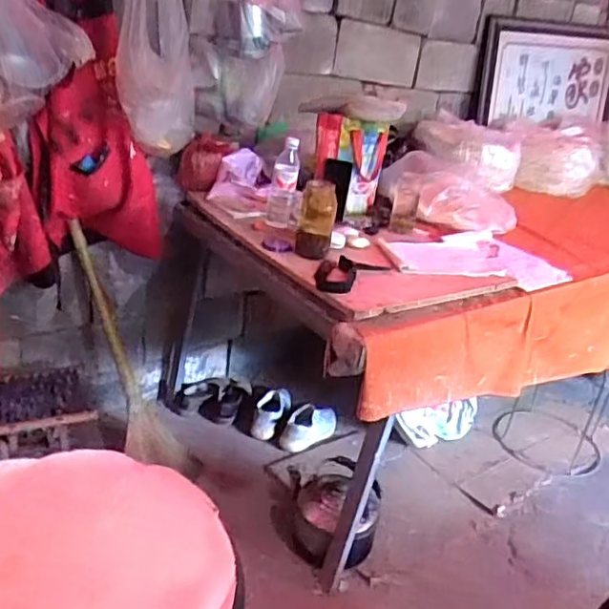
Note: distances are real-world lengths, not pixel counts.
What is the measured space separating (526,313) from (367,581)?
2.810ft

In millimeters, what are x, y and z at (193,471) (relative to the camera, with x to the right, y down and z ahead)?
(-363, 544, 2047)

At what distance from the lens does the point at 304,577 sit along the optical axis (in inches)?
69.84

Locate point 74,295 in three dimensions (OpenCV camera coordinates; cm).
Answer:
(-69.4, -2.7, 189.5)

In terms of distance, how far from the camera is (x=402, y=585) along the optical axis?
1.766 meters

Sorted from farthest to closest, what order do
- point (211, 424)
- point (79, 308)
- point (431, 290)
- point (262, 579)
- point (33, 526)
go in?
point (211, 424) > point (79, 308) > point (262, 579) > point (431, 290) > point (33, 526)

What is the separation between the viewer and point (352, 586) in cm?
171.7

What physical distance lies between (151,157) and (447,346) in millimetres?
931

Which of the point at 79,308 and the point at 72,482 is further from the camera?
the point at 79,308

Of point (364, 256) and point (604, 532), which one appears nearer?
point (364, 256)

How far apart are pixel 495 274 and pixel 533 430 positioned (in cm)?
115.0

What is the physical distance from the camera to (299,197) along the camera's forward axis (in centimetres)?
173.3

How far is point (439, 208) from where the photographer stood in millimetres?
2007

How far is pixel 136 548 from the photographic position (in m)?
0.715

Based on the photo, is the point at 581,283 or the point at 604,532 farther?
the point at 604,532

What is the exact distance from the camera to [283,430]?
7.330ft

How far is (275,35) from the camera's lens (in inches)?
60.41

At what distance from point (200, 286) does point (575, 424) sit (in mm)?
1666

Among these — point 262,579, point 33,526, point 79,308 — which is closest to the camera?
point 33,526

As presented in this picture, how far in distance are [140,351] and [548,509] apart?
1.502 meters

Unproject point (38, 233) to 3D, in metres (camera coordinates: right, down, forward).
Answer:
(-0.700, -0.187, 1.652)

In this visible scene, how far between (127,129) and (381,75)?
1.198m

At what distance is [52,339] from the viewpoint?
1971 millimetres
